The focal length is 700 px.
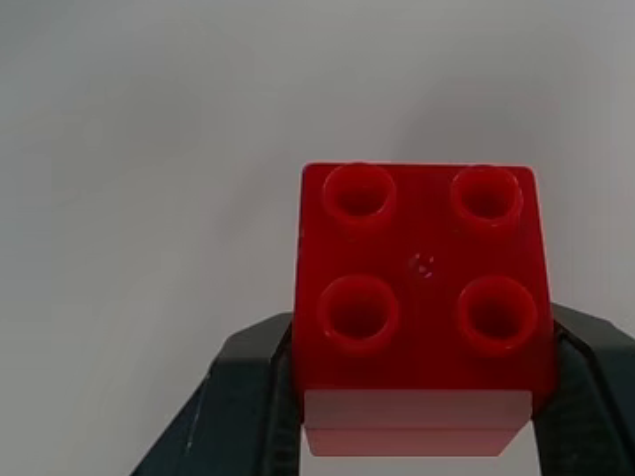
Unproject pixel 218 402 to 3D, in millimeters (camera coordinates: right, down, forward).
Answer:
(-10, 16, 70)

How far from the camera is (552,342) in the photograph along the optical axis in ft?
0.27

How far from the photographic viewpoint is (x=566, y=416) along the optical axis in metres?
0.08

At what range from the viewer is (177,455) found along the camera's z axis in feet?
0.22

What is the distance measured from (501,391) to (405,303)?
1.5 cm

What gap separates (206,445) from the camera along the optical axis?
0.218 ft

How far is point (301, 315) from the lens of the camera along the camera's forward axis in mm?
85

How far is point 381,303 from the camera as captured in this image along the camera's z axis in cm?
8.4

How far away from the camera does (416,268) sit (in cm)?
8.6

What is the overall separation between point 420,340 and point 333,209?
20 millimetres

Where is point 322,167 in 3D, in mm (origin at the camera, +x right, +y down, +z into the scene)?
(1, -9, 94)

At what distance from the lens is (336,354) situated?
82mm

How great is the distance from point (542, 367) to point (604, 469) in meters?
0.02

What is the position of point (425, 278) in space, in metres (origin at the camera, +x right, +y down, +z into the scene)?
(0.013, 0.005, 0.086)

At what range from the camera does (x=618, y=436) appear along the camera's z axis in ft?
0.21
